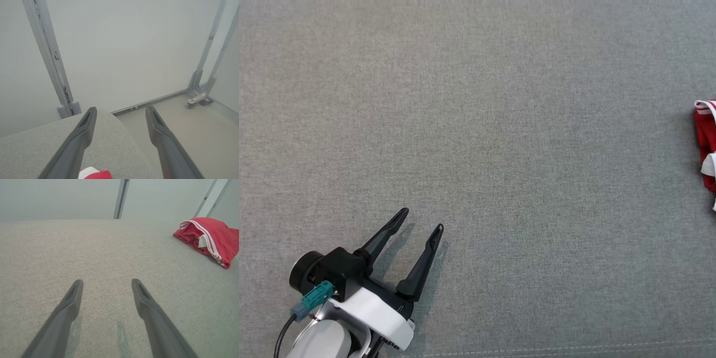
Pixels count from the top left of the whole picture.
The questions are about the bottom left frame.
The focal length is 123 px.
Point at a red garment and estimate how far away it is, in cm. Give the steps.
Location: (212, 238)
Opposite edges: (188, 219), (238, 251)
Apparent span = √((238 - 188)² + (251 - 219)²) = 59 px
Actual span ≈ 15.4 cm
Distance = focal length × actual span / apparent span = 123 × 15.4 / 59 = 32.1 cm
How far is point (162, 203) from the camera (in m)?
0.903
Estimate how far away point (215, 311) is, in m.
0.193
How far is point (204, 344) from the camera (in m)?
0.150
